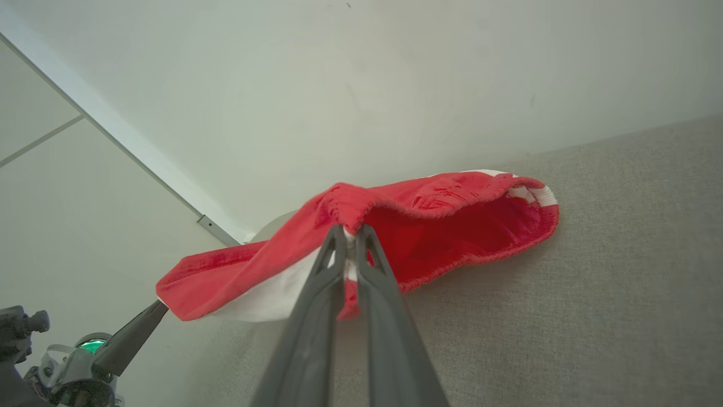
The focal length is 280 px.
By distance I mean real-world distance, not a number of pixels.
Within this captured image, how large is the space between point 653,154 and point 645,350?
126mm

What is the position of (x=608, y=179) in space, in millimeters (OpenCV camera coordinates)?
(158, -14, 174)

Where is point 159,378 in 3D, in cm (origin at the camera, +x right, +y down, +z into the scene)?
(-23.7, 20.7, 31.5)

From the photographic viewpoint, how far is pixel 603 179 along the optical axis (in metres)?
0.176

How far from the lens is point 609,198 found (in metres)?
0.165

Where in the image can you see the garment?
[440, 226]

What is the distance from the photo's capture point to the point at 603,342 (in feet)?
0.402

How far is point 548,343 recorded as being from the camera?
0.440ft

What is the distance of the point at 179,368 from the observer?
304 mm

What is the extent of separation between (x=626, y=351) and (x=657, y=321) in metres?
0.019

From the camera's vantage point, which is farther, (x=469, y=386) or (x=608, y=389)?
(x=469, y=386)

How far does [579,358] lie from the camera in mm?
124

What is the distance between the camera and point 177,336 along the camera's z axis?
0.355m

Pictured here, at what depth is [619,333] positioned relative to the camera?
0.121 metres

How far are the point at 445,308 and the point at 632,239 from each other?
108 mm

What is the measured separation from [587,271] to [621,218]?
4.0 cm

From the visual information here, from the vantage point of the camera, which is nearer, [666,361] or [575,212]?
[666,361]

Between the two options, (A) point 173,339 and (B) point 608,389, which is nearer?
(B) point 608,389
